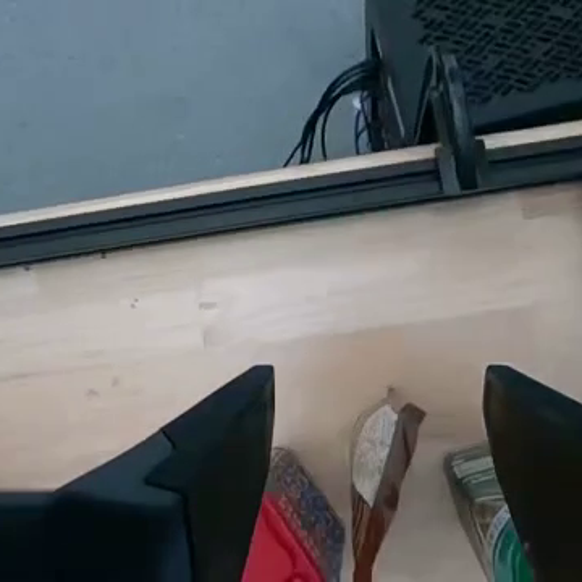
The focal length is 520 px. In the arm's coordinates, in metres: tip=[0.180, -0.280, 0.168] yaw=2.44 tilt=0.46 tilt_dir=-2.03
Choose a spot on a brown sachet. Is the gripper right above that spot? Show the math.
Brown sachet: at (393, 434)
Where the gripper would land: (386, 356)
Gap right in the picture ≈ 0.003 m
Gap up in the picture ≈ -0.022 m
Picture right, in the arm's axes = (cos(yaw), sin(yaw)) = (cos(2.44), sin(2.44)) = (-0.764, 0.645)
Picture up, in the arm's axes = (-sin(yaw), cos(yaw)) = (-0.645, -0.764)
Move = gap right × picture right + gap up × picture up = 0.003 × (-0.764, 0.645) + (-0.022) × (-0.645, -0.764) = (0.012, 0.019) m
Target = tip + move = (0.180, -0.280) + (0.012, 0.019) = (0.192, -0.261) m
Length of the move = √(0.012² + 0.019²) = 0.022 m
Lined up (within 0.02 m)? 0.022 ≥ 0.02, so no
